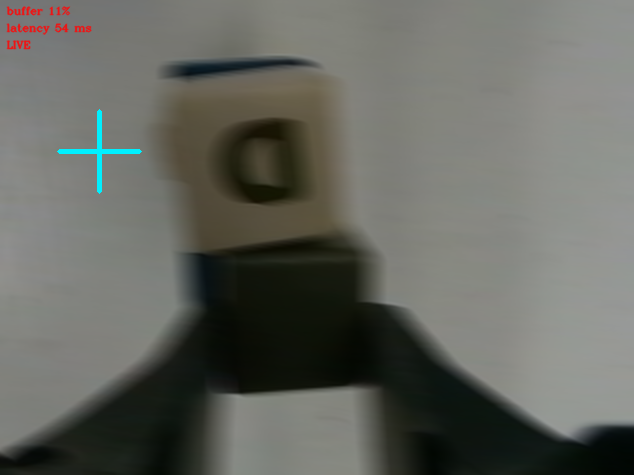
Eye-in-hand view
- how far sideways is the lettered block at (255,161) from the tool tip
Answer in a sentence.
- The side offset from the fingertips to the lettered block at (255,161) works out to 0.8 cm left.
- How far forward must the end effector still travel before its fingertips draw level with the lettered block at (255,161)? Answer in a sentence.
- Depth-wise, along the approach, the lettered block at (255,161) lies in front of the fingers by 0.9 cm.
